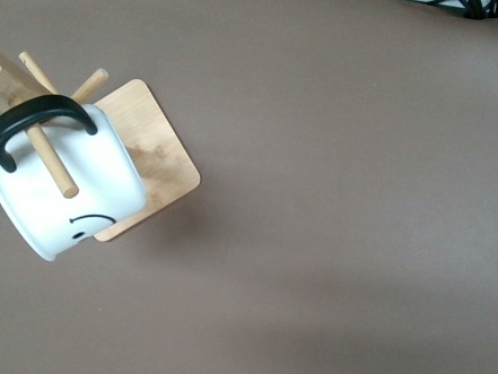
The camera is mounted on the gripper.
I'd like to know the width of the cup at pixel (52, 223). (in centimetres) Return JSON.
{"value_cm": 9.0}
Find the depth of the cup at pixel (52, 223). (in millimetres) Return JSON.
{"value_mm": 298}
